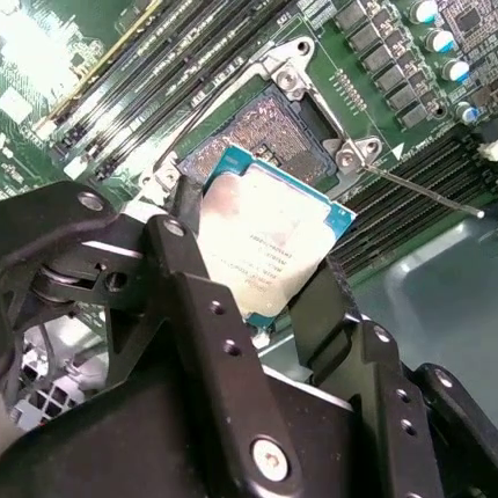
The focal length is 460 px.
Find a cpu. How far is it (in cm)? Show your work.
Position in the image: (273, 243)
Edge pixels: (201, 200), (311, 274)
Size in pixels = √((311 − 201)² + (274 − 200)²) = 133 px
Physical size ≈ 4.5 cm
Depth = focal length × physical size ÷ size in pixels = 460 × 4.5 ÷ 133 = 15.6 cm
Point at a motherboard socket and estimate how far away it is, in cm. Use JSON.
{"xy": [273, 129], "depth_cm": 21.2}
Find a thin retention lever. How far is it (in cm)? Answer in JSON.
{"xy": [418, 187], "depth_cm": 22.4}
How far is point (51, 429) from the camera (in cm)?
6.3
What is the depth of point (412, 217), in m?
0.234
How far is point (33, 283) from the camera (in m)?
0.101
